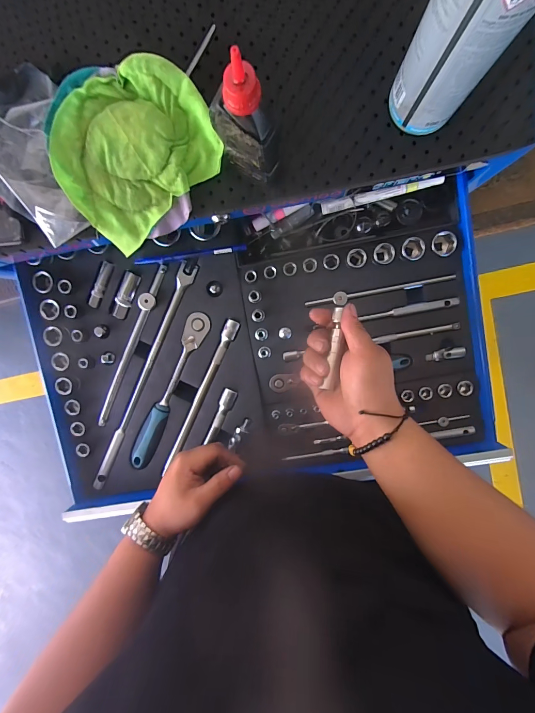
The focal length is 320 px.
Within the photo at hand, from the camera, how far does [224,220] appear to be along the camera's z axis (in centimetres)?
36.7

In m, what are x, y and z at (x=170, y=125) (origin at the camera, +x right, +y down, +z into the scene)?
(-0.096, -0.228, 0.314)

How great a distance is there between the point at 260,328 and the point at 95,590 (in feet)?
1.15

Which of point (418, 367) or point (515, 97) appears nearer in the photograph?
point (515, 97)

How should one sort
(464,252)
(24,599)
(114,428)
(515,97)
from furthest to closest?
(24,599) → (114,428) → (464,252) → (515,97)

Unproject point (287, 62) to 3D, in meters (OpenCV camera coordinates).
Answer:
(0.021, -0.296, 0.320)

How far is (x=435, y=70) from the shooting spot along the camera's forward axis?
24.4cm

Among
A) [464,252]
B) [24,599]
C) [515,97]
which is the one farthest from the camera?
[24,599]

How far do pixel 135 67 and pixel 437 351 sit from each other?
45.7cm

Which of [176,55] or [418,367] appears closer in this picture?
[176,55]

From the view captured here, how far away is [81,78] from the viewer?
30.7 centimetres

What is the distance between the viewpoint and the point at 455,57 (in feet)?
0.74

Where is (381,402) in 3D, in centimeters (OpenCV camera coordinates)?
(10.9, 4.4, 30.3)

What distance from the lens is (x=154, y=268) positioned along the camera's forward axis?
1.430 ft

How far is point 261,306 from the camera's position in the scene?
0.43 m

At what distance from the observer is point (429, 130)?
12.25 inches

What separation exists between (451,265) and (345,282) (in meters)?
0.14

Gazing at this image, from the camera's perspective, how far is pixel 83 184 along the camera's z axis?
0.33 metres

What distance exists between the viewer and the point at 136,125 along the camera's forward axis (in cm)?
31.2

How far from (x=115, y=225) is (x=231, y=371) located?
223mm

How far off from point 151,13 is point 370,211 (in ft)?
1.02

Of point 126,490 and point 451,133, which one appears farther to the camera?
point 126,490

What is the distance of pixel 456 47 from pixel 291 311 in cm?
27.7
